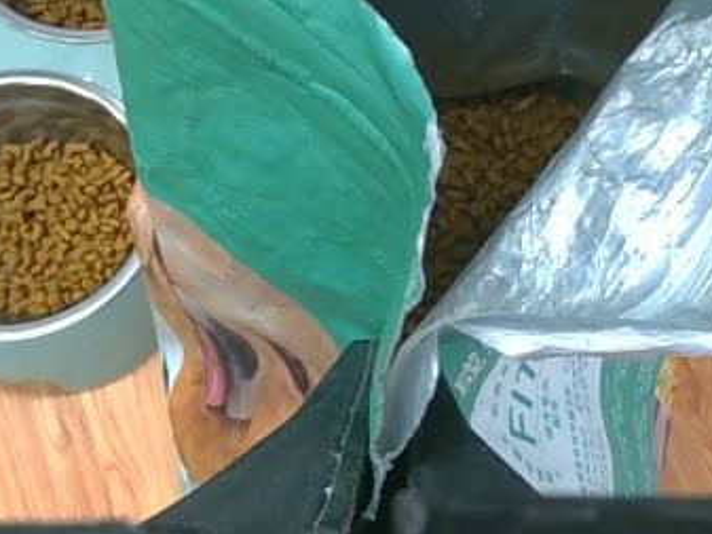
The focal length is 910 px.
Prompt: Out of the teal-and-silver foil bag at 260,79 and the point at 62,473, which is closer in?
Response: teal-and-silver foil bag at 260,79

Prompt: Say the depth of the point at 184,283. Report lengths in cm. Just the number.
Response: 17.7

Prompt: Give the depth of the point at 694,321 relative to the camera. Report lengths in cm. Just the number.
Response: 10.4

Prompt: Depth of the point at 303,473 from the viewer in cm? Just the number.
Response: 9.6

